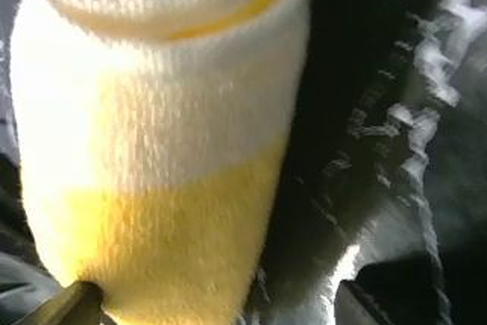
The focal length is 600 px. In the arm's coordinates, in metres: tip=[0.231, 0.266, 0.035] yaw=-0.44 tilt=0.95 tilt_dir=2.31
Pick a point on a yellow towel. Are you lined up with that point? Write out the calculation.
Yellow towel: at (163, 29)
Where the gripper would land, going straight down: (217, 292)
Offset right in the image ≈ 0.007 m (as if seen from straight overhead; perspective puts the point's pixel left of the landing spot)
Offset up in the image ≈ 0.068 m
Image right, in the arm's axes = (cos(yaw), sin(yaw)) = (cos(-0.44), sin(-0.44)) = (0.905, -0.426)
Image up, in the arm's axes = (-sin(yaw), cos(yaw)) = (0.426, 0.905)
Move = offset right × image right + offset up × image up = 0.007 × (0.905, -0.426) + 0.068 × (0.426, 0.905) = (0.035, 0.059) m
Goal = tip + move = (0.231, 0.266) + (0.035, 0.059) = (0.266, 0.325) m
Distance to move = √(0.035² + 0.059²) = 0.069 m
Lined up (within 0.02 m)? 0.069 ≥ 0.02, so no
